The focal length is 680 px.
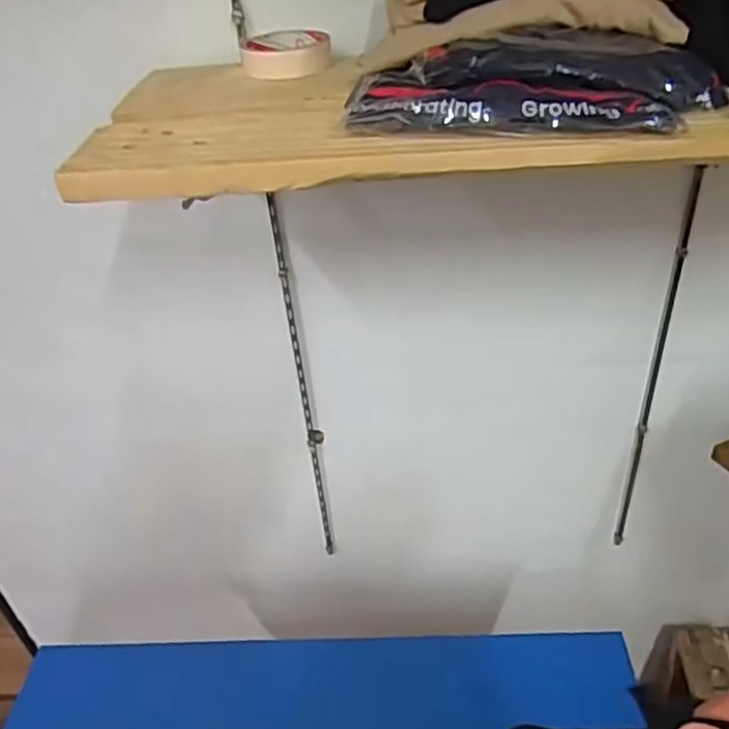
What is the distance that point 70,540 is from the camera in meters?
1.32

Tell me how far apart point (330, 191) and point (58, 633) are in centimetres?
110.9

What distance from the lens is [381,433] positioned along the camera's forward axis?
1123 millimetres

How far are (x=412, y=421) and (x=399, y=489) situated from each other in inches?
5.67

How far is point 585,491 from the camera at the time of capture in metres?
1.14

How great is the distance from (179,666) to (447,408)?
0.54 meters

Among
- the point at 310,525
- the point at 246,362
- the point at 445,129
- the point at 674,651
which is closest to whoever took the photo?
the point at 445,129

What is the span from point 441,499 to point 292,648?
406mm

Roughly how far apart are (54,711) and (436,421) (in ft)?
2.15

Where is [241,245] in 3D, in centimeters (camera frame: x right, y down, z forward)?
(-15.4, -14.9, 85.5)

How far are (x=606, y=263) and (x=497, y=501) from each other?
18.89 inches

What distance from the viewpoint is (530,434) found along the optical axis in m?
1.10

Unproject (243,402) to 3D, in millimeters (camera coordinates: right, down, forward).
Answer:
(-186, 58, 1050)

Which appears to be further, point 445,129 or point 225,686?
point 225,686

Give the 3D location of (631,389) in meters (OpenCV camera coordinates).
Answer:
(0.393, 0.037, 1.004)

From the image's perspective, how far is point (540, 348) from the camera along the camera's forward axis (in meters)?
1.01

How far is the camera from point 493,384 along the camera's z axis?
1.06 meters

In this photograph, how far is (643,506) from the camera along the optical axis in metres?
1.36

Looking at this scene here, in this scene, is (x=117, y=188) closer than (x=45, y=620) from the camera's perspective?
Yes

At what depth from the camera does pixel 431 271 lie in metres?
0.94

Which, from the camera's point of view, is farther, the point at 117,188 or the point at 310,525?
the point at 310,525

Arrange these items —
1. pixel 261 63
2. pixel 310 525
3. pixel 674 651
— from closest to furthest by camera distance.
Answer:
pixel 261 63
pixel 310 525
pixel 674 651

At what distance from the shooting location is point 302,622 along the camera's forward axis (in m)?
1.34
